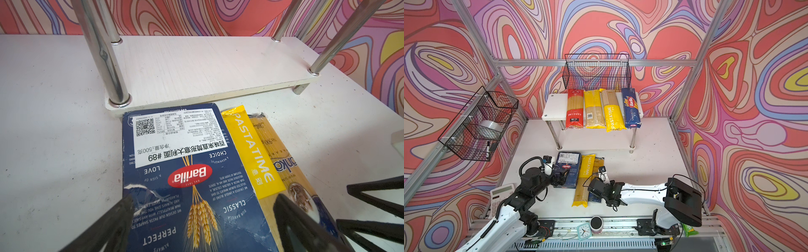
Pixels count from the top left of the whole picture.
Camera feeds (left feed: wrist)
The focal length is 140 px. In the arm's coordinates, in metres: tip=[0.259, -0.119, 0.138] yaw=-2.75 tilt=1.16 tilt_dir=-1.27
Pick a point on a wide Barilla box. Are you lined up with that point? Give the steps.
Wide Barilla box: at (185, 185)
Where the gripper would land if lowered straight down: (191, 216)
Gap right in the image ≈ -0.008 m
Gap up in the image ≈ 0.026 m
Image right, in the arm's axes = (cos(yaw), sin(yaw)) = (cos(-2.75), sin(-2.75)) = (-0.924, -0.382)
Image up, in the arm's axes = (-sin(yaw), cos(yaw)) = (0.382, -0.924)
Move = gap right × image right + gap up × image up = -0.008 × (-0.924, -0.382) + 0.026 × (0.382, -0.924) = (0.017, -0.021) m
Target = tip + move = (0.259, -0.119) + (0.017, -0.021) = (0.276, -0.140) m
Distance to move = √(0.017² + (-0.021)²) = 0.027 m
Lined up (within 0.02 m)? 0.027 ≥ 0.02, so no
